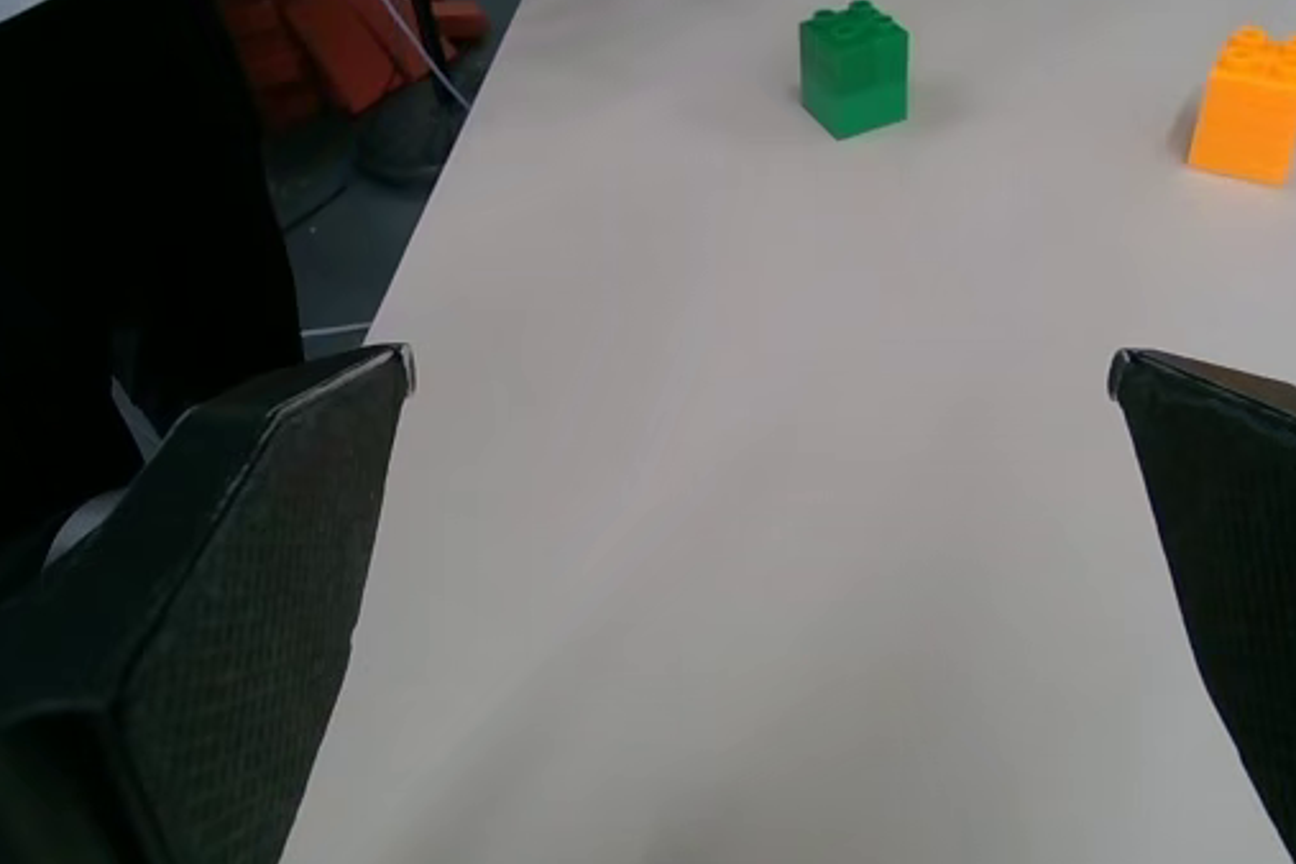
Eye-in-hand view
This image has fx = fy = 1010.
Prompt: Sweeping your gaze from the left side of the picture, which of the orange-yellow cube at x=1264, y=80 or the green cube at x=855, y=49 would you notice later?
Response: the orange-yellow cube

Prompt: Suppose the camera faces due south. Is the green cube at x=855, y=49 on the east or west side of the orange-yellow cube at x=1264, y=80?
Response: east

